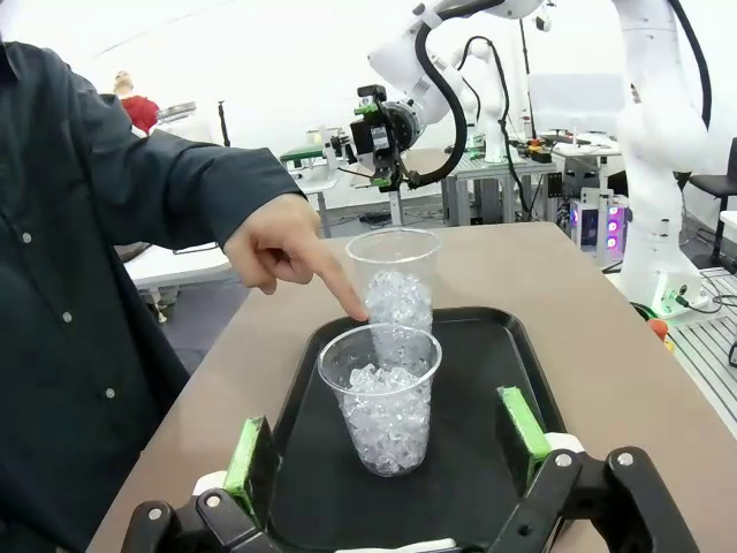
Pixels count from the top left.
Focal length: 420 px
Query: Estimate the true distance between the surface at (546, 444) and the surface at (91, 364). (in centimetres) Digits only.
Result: 47.4
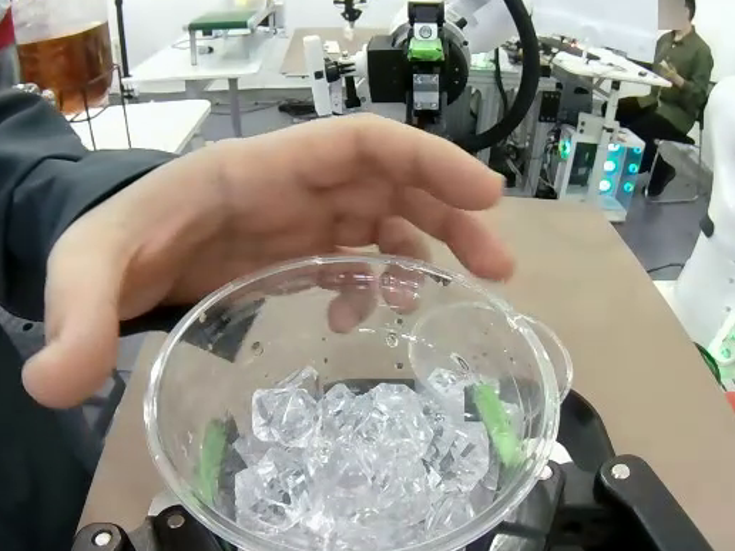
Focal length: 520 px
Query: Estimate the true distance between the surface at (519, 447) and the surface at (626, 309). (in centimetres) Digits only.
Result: 51.1
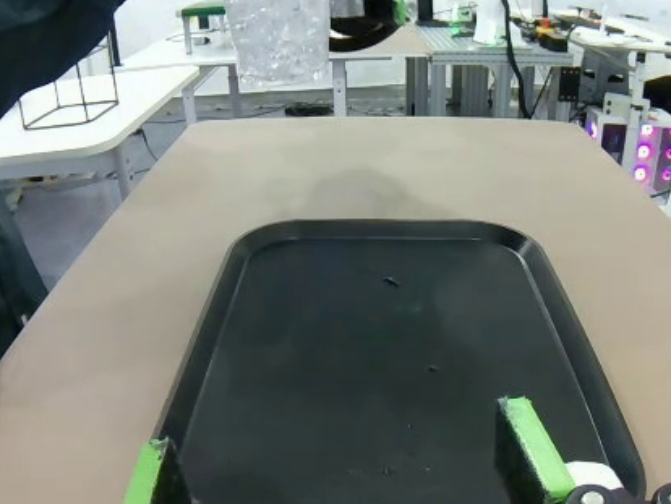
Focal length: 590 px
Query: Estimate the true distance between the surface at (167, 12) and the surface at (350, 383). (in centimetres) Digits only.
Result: 344.2
